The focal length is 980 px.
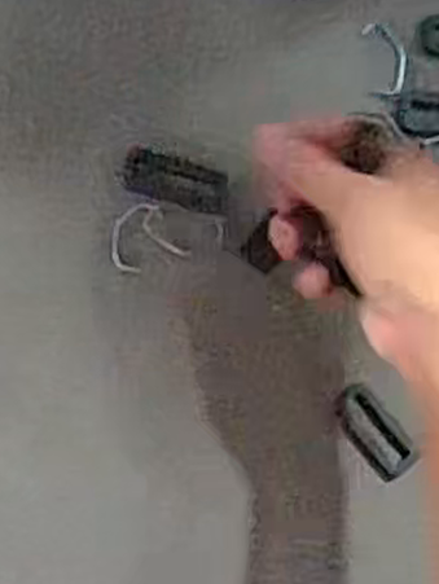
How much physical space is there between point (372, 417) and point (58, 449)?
0.489 feet

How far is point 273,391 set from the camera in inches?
18.44

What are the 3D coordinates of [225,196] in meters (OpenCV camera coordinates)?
(0.003, -0.045, 0.477)

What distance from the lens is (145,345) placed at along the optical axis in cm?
46.6

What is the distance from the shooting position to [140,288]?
0.469 meters

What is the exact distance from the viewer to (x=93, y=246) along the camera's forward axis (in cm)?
46.6

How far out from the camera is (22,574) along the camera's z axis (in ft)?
1.438

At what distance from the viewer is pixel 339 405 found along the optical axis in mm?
467

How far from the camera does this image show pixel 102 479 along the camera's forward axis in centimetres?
45.4

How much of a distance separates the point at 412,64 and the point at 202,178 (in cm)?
12.8

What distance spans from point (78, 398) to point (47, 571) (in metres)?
0.082

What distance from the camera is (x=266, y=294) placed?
1.554 ft

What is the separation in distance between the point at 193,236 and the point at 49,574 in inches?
6.80

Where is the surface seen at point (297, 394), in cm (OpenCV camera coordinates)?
(3.7, 4.9, 46.9)

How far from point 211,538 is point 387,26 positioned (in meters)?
0.274

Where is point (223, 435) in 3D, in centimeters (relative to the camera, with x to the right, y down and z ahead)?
(0.2, 6.8, 46.2)

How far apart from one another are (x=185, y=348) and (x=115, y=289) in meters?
0.043

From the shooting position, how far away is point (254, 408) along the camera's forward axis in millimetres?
466
